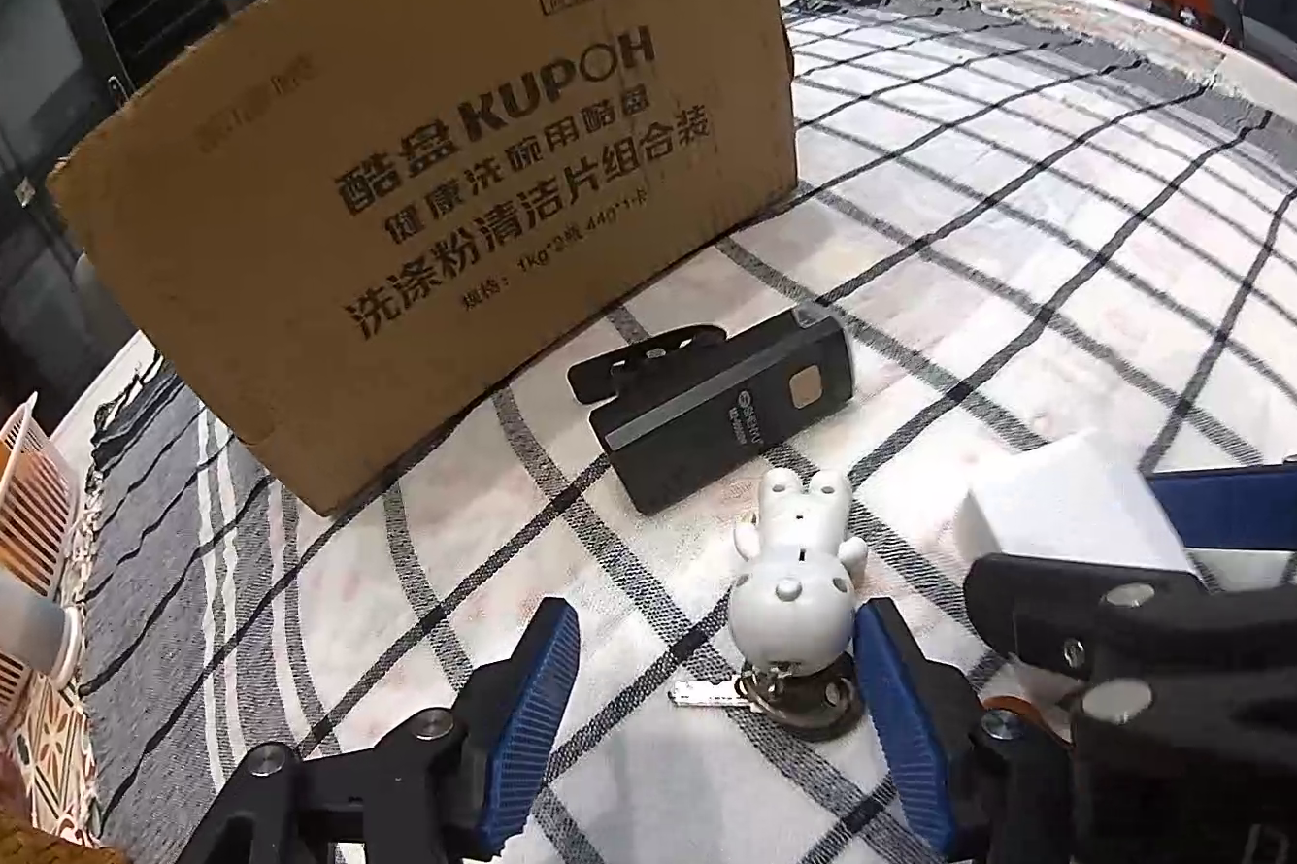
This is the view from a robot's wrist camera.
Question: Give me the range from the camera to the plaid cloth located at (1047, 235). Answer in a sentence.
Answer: The camera is separated from the plaid cloth located at (1047, 235) by 20.2 centimeters.

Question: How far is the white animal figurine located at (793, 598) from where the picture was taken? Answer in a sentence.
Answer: Relative to the camera, the white animal figurine located at (793, 598) sits at a depth of 10.9 centimeters.

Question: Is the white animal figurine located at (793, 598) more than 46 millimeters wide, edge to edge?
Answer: No.

